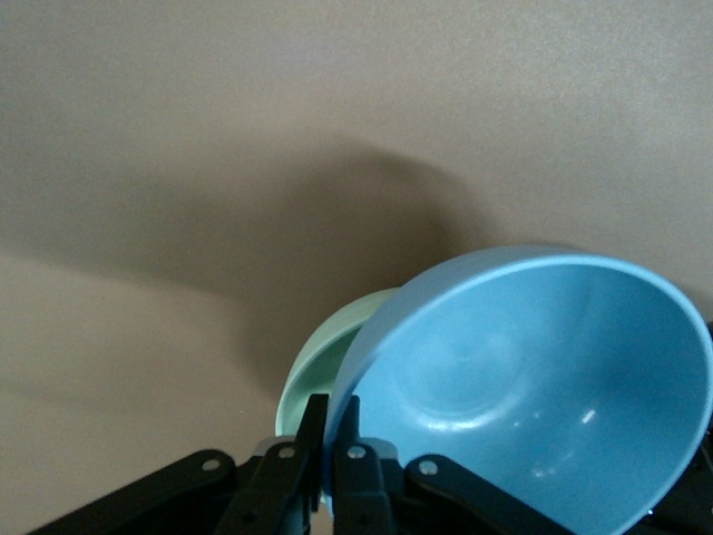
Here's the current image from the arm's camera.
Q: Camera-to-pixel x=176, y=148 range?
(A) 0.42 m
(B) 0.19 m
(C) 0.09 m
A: B
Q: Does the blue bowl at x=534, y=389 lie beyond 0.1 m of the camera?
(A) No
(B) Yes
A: B
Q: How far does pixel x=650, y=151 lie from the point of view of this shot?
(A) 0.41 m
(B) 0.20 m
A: B
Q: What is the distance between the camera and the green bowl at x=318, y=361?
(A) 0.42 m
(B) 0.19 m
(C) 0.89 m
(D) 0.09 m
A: B
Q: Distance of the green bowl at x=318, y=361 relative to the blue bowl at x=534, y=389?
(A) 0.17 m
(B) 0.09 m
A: B
